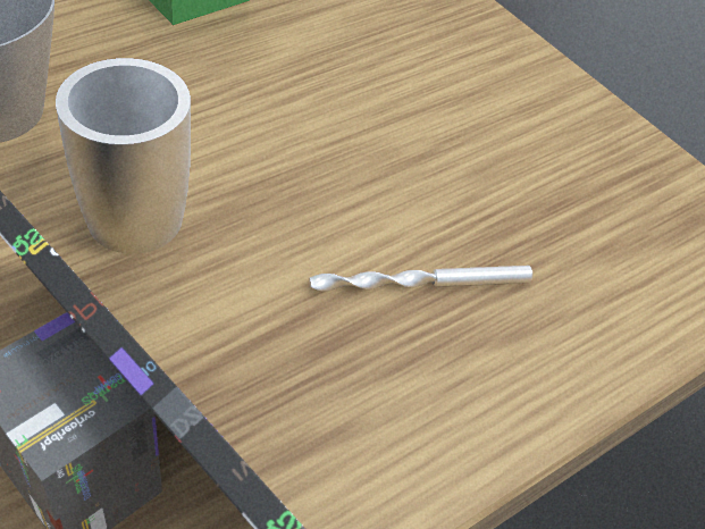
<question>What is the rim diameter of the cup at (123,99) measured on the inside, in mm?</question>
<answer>40</answer>
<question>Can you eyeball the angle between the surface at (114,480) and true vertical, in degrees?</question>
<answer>0</answer>
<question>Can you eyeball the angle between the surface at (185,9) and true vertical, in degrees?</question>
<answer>0</answer>
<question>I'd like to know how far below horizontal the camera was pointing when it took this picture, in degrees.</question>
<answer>49</answer>
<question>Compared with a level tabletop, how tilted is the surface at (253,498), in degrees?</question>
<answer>19</answer>
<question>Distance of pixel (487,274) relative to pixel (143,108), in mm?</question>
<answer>154</answer>
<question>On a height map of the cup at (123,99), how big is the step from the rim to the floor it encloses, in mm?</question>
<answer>62</answer>
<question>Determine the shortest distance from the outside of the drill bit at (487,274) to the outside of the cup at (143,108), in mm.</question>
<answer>58</answer>
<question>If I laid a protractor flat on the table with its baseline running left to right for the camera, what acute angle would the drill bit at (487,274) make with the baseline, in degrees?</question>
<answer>9</answer>
